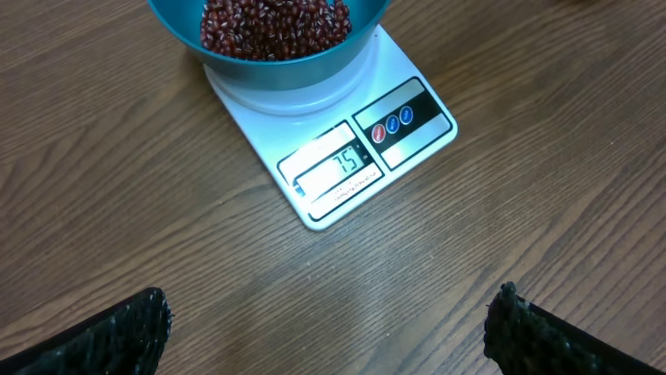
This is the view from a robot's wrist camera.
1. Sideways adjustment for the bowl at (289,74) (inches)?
1.1 in left.
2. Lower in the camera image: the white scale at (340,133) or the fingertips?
The fingertips.
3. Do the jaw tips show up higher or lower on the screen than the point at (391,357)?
Higher.
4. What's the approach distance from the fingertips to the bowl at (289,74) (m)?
0.153 m.
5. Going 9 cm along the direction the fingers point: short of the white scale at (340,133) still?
Yes.
